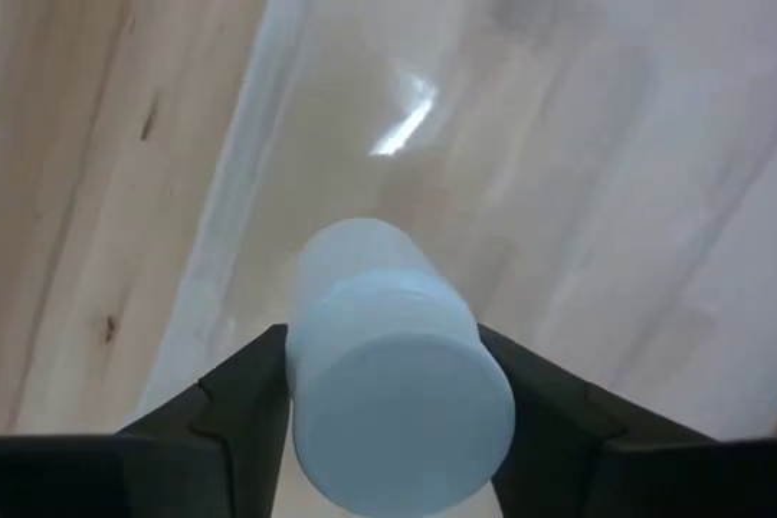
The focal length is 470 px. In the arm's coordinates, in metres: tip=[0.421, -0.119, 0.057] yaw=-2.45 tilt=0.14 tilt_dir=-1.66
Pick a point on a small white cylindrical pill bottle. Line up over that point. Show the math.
Small white cylindrical pill bottle: pixel (389, 380)
Going straight down, the gripper lands at: (377, 341)
Error right in the picture ~ -0.005 m (as if seen from straight overhead; perspective puts the point's pixel right of the landing spot)
Error up in the picture ~ 0.010 m (as if seen from straight overhead; perspective puts the point's pixel below the landing spot)
Picture right, in the arm's axes = (cos(yaw), sin(yaw)) = (cos(-2.45), sin(-2.45)) = (-0.770, -0.638)
Picture up, in the arm's axes = (-sin(yaw), cos(yaw)) = (0.638, -0.770)
Move = error right * picture right + error up * picture up = -0.005 * (-0.770, -0.638) + 0.010 * (0.638, -0.770) = (0.010, -0.005) m
Target = tip + move = (0.421, -0.119) + (0.010, -0.005) = (0.431, -0.124) m
Length of the move = sqrt(0.010**2 + (-0.005)**2) = 0.011 m
Lined up before the move (within 0.02 m)? 0.011 < 0.02, so yes
